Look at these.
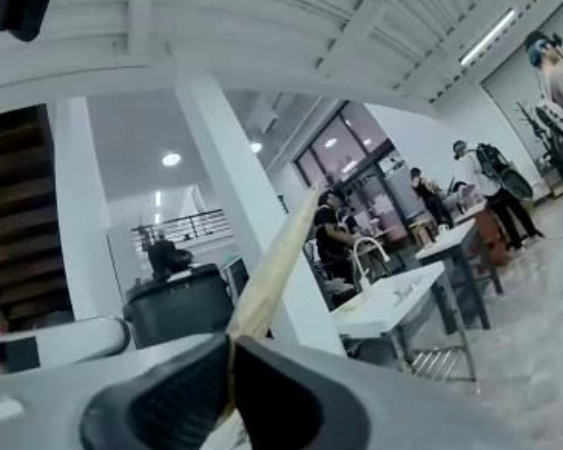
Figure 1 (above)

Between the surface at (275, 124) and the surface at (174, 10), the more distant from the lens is the surface at (275, 124).
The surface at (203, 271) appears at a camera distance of 3.9 feet.
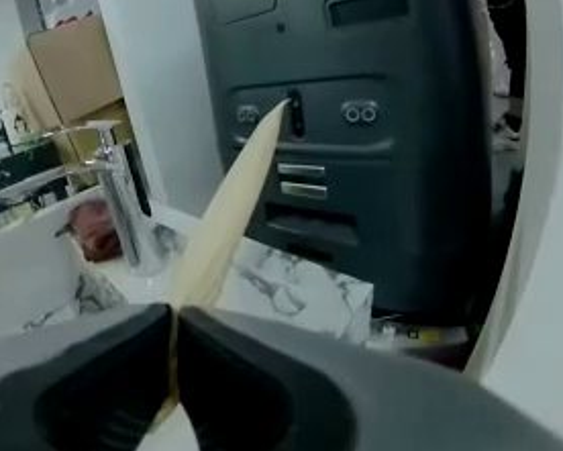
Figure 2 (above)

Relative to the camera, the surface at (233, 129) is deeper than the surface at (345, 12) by 0.8 feet.
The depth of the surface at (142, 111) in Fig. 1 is 12.7 feet.
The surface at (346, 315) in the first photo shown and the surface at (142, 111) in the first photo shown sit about 16.2 feet from each other.
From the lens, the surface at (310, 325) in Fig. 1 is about 3.3 feet away.
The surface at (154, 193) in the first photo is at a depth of 20.0 feet.
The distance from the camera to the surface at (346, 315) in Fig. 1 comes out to 4.0 feet.
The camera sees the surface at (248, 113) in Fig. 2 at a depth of 2.0 feet.
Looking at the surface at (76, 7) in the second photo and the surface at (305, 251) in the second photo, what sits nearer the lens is the surface at (305, 251) in the second photo.
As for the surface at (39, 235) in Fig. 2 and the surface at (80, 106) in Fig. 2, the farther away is the surface at (80, 106) in Fig. 2.
